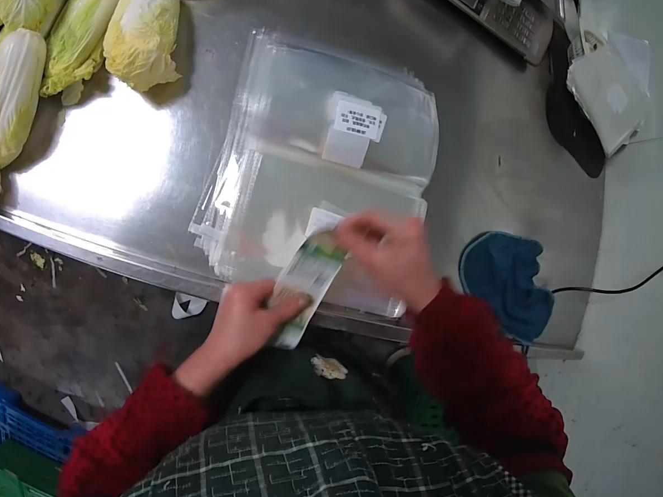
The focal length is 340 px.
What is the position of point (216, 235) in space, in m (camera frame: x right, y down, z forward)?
(-0.149, -0.016, 0.427)

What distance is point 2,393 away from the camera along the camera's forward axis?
2.788 feet

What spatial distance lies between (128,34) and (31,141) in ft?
0.75

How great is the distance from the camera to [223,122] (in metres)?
0.42

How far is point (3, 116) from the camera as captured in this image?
0.843ft

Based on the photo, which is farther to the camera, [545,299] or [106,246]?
[545,299]

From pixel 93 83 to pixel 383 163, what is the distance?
1.472 ft

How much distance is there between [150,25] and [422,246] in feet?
1.30

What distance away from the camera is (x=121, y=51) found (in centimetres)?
28.8

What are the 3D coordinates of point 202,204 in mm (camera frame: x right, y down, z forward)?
(-168, -57, 422)

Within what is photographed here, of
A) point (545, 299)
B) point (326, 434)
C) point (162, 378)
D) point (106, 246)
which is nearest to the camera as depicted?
point (326, 434)

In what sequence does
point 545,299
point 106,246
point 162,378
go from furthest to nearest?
1. point 545,299
2. point 106,246
3. point 162,378

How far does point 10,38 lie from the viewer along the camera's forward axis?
0.22 meters

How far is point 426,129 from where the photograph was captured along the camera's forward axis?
46.6cm

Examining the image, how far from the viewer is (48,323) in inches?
38.52

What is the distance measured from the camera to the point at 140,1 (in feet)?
0.95

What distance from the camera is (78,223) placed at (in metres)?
0.38

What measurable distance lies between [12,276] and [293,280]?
1.31 m

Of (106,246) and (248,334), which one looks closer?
(248,334)

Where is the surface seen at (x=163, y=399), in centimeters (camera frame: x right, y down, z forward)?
(-15.4, 15.1, 27.8)

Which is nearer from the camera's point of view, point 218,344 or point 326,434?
point 326,434

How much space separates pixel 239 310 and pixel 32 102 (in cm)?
39.7

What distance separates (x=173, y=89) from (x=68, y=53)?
0.544 ft
